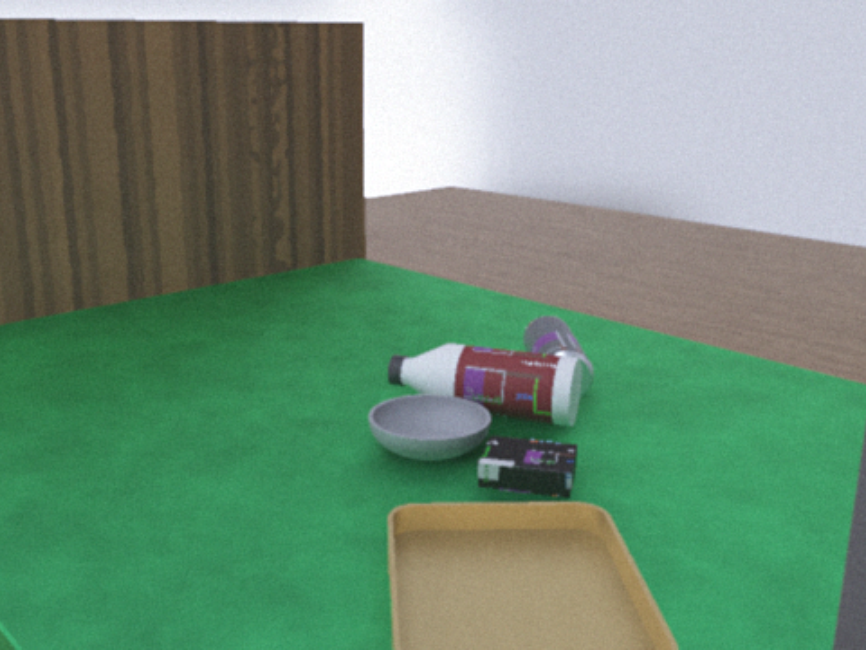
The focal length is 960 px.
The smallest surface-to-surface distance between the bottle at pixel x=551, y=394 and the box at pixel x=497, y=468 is 68 millimetres.
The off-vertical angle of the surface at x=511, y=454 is 90 degrees.
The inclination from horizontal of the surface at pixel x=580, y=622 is 0 degrees.
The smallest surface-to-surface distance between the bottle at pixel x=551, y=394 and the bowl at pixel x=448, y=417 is 12 millimetres.
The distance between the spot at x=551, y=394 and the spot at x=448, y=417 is 95 millimetres.
